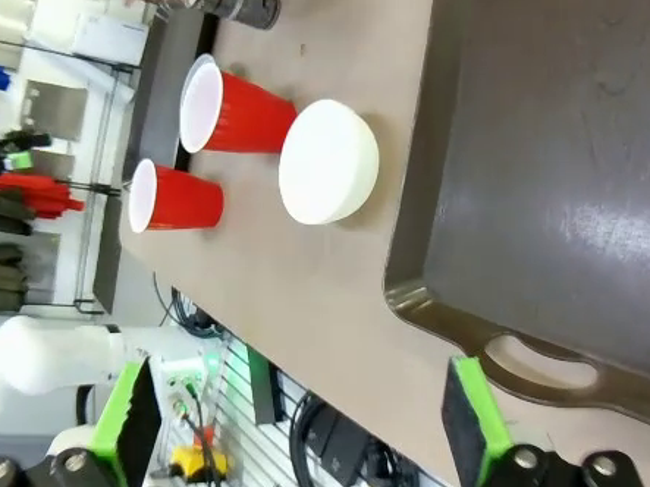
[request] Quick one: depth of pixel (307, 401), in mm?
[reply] 728 millimeters
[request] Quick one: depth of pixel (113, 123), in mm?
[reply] 3854 millimeters
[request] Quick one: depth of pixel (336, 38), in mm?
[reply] 536 millimeters
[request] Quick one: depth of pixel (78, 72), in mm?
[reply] 3514 millimeters
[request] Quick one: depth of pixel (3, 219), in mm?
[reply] 3505 millimeters
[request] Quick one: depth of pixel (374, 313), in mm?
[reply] 461 millimeters
